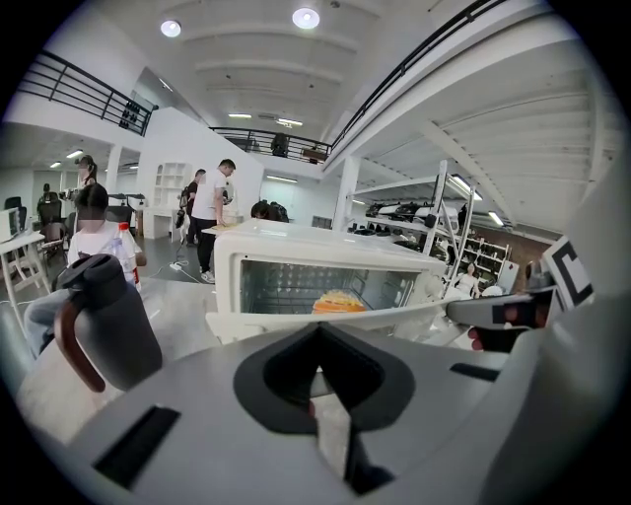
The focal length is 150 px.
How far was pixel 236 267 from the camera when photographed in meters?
0.152

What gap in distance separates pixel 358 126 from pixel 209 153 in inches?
119.55

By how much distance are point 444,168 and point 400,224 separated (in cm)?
63.6

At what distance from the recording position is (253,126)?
158.61 inches

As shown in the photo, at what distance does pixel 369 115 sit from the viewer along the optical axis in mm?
1686

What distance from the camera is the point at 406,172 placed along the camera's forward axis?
317.5cm

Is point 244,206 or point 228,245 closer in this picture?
point 228,245

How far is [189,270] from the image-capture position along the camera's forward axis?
1811 millimetres

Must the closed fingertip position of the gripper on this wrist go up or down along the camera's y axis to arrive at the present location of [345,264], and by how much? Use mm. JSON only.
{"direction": "up", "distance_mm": 33}

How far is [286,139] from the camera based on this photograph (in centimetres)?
420.3

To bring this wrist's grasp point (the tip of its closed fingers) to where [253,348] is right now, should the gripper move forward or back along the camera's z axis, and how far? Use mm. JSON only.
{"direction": "back", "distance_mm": 44}

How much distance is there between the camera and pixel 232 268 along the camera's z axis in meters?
0.150

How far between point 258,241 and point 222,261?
4.5 centimetres

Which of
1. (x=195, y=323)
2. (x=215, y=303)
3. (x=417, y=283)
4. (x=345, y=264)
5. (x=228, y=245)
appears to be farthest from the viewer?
(x=215, y=303)

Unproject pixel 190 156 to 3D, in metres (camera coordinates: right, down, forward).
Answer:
(-2.640, -1.981, 2.257)

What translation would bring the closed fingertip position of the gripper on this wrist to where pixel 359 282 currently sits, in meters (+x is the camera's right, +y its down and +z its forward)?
(0.131, 0.051, 0.342)

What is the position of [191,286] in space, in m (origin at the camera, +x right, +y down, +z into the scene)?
(-0.445, 0.133, 0.433)

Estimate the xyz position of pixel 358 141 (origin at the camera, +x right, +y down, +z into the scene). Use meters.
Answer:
(0.755, -1.912, 2.217)

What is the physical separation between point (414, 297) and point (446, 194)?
160.9 centimetres

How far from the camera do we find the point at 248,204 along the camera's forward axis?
3.103 metres

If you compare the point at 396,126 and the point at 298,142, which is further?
the point at 298,142

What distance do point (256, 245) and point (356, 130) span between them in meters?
2.989

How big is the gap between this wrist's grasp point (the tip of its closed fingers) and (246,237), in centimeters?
11.1

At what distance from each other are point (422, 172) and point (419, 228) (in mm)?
2922

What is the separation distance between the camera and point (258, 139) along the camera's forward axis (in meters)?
4.032

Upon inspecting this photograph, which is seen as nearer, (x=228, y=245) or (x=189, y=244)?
(x=228, y=245)

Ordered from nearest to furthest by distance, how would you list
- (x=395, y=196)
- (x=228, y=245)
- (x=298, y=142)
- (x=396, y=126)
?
(x=228, y=245) → (x=396, y=126) → (x=395, y=196) → (x=298, y=142)
